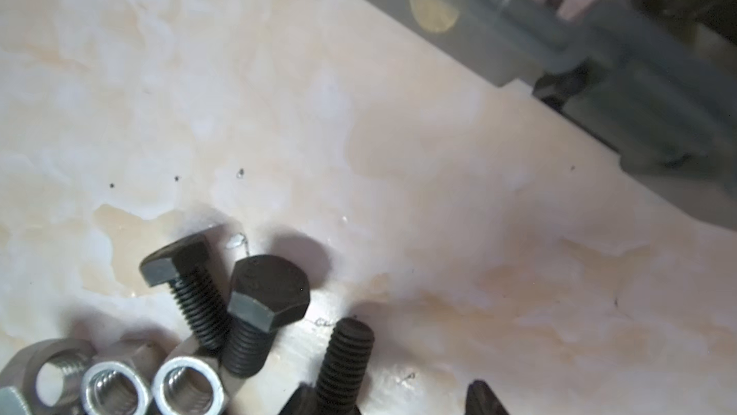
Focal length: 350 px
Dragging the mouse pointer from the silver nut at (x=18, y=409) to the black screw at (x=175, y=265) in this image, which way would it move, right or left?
Right.
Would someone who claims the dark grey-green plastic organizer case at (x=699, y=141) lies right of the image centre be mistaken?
No.
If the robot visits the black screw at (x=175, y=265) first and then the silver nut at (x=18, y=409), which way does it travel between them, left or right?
Left.
